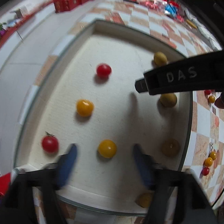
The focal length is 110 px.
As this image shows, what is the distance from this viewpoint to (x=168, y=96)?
138mm

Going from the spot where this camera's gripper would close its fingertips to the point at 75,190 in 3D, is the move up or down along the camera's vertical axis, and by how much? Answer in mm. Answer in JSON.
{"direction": "down", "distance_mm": 62}

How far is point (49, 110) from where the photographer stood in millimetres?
129

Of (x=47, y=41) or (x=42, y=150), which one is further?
(x=47, y=41)

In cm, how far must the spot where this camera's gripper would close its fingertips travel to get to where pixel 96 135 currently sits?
1.6

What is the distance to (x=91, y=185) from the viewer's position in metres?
0.114

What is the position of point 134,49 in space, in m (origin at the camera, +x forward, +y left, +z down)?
(0.177, -0.046, -0.121)

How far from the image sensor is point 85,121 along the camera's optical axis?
0.433 ft

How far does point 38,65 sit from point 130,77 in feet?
3.242

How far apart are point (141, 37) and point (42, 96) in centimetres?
20.3

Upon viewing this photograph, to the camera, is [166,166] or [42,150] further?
[166,166]

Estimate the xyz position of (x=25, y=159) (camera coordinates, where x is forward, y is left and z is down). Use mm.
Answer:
(99, 118, 65)

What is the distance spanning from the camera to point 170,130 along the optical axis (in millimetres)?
150

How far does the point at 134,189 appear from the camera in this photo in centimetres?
12.0

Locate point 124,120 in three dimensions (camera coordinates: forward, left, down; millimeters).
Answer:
(140, -16, 12)

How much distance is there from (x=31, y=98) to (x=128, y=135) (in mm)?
156

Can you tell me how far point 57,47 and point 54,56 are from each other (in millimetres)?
26

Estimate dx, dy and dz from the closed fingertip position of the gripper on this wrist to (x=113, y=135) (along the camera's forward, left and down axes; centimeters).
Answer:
(0.5, -1.0, -1.1)

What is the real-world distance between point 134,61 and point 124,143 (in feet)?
0.441

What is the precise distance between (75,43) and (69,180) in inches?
7.90

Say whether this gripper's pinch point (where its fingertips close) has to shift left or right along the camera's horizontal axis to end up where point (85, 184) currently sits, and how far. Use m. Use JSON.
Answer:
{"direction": "left", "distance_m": 0.024}

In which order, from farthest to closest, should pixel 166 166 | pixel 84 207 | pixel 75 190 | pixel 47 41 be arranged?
pixel 47 41
pixel 166 166
pixel 75 190
pixel 84 207

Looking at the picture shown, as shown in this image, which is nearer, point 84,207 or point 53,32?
point 84,207

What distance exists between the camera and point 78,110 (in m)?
0.118

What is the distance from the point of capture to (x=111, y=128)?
135 mm

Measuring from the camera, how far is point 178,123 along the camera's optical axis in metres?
0.153

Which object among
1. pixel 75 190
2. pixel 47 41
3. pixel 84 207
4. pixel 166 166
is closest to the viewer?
pixel 84 207
